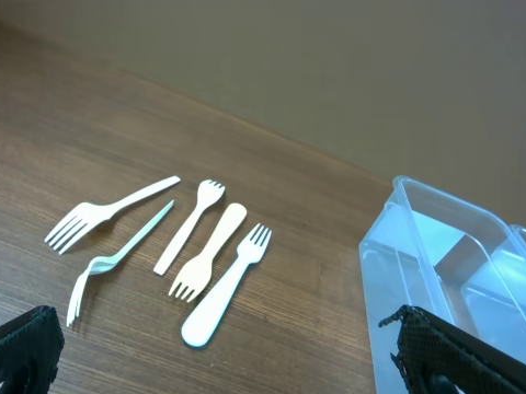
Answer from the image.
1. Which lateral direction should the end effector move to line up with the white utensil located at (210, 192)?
left
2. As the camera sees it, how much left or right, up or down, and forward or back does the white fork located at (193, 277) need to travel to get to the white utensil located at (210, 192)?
right 0.9 cm / up 7.6 cm / forward 10.0 cm
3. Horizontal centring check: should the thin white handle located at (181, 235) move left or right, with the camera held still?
right
